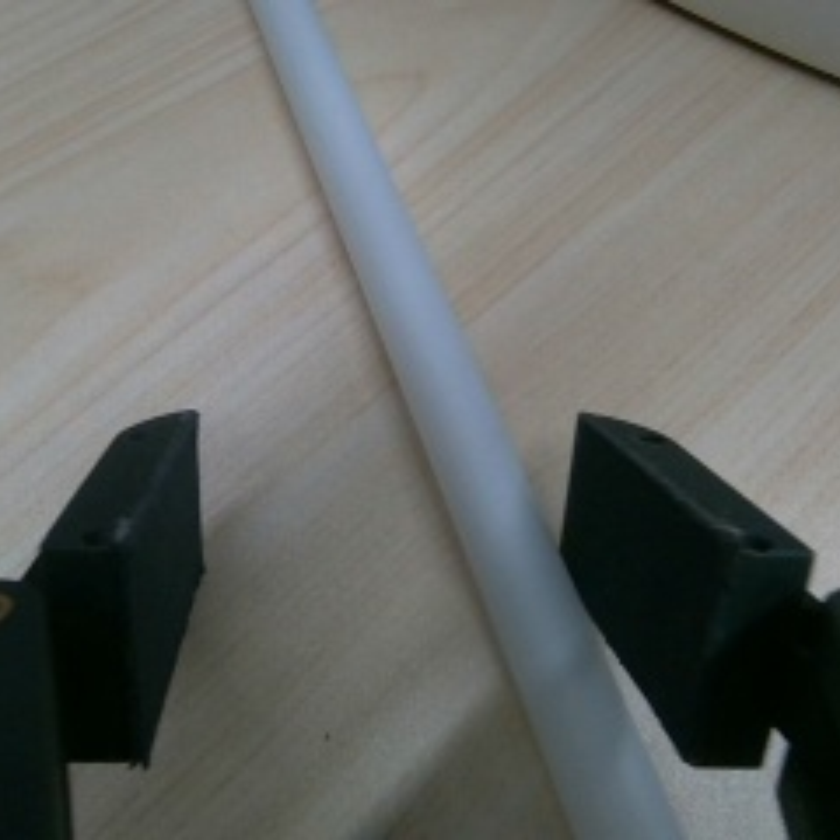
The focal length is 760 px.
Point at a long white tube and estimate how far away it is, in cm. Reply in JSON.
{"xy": [614, 803], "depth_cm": 8.6}
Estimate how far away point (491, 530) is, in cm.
10.2
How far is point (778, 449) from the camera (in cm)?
11.7
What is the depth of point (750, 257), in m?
0.13
